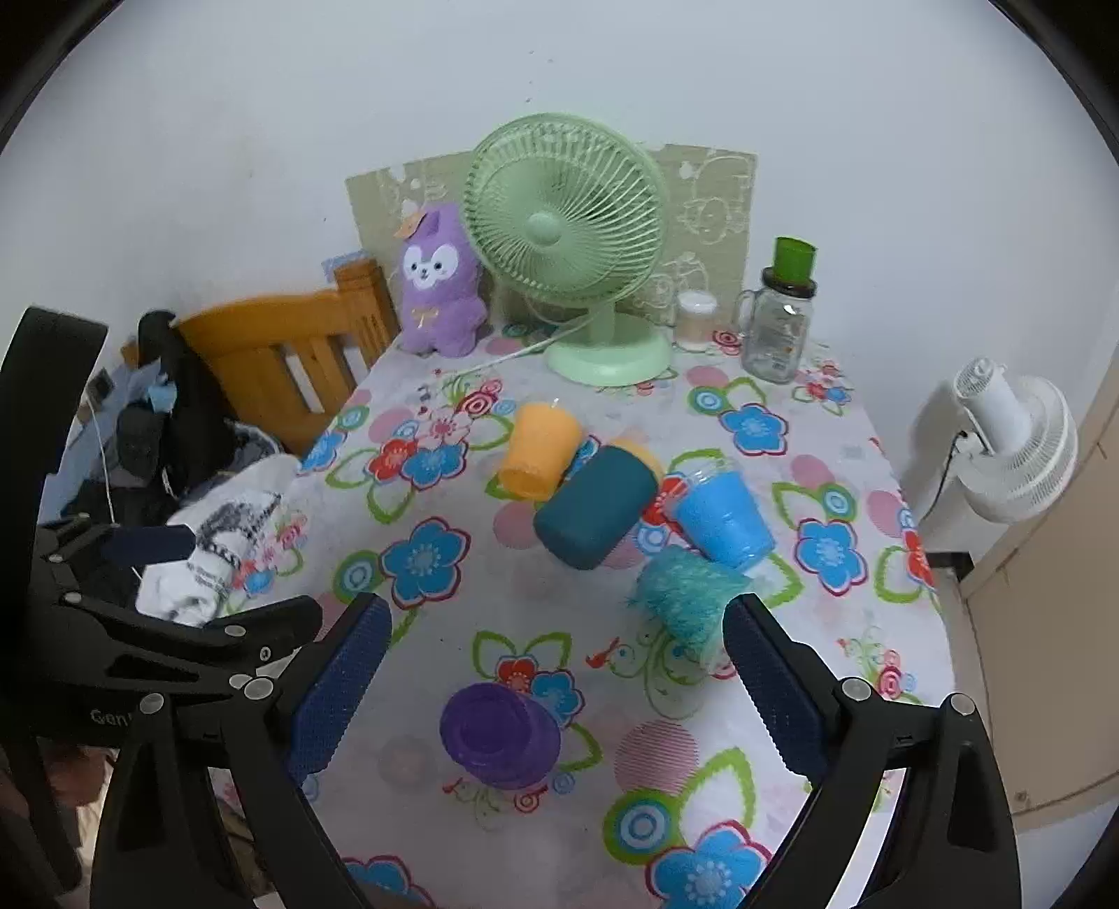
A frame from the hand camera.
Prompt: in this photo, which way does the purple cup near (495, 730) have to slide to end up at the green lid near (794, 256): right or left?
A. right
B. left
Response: A

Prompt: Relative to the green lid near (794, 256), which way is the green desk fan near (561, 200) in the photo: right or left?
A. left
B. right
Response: A

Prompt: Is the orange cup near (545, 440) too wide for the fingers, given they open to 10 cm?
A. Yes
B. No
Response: B

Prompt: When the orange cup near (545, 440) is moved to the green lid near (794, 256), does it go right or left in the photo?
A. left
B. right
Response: B

